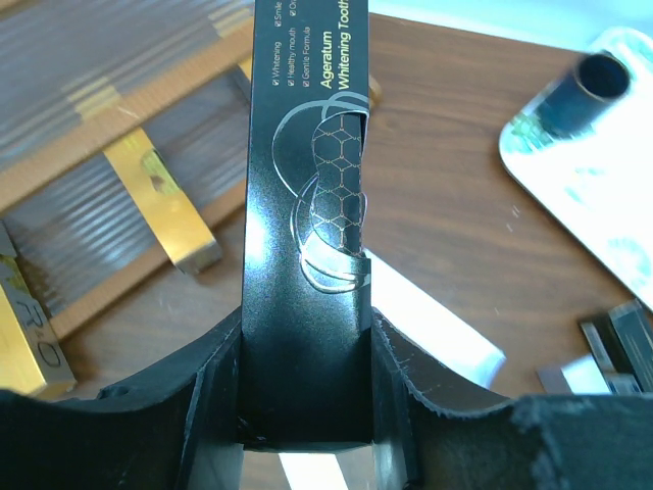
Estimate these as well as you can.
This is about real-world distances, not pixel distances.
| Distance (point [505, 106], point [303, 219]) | 46.6 cm |
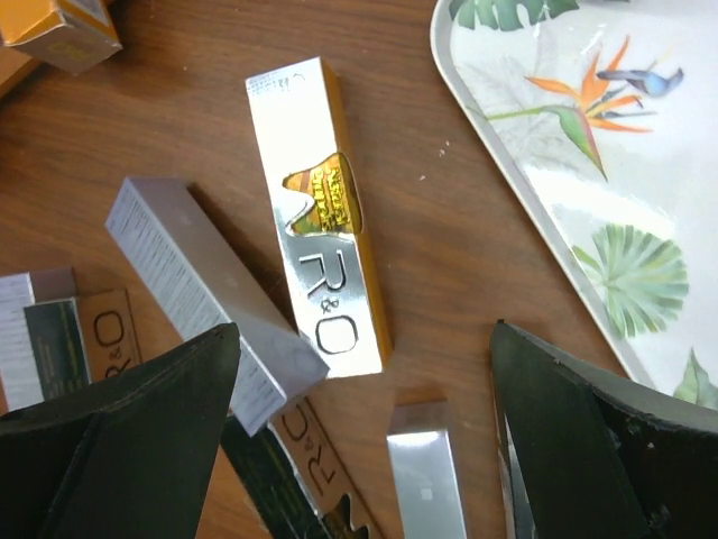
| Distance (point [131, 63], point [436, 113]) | 21.7 cm |
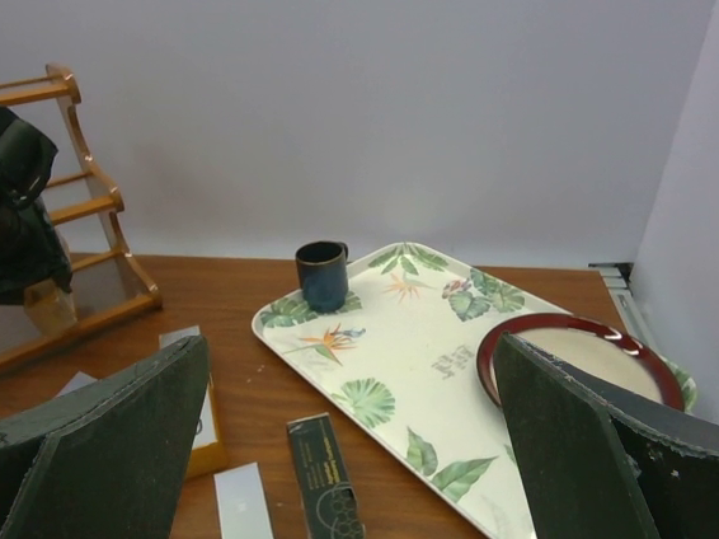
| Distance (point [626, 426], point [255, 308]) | 64.2 cm |
